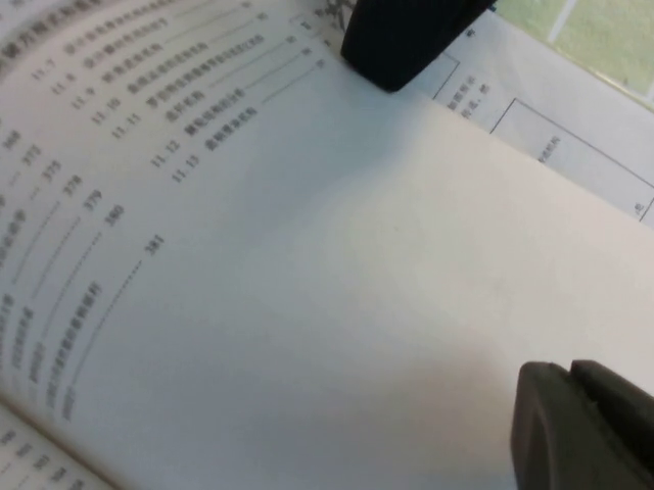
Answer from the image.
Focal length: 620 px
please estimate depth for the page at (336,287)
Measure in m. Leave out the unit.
0.150
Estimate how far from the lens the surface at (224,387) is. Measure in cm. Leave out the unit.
14.5
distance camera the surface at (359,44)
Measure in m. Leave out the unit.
0.171
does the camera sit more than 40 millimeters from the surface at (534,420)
Yep
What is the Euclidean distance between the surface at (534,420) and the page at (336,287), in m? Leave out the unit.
0.062
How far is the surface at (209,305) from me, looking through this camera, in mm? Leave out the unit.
146
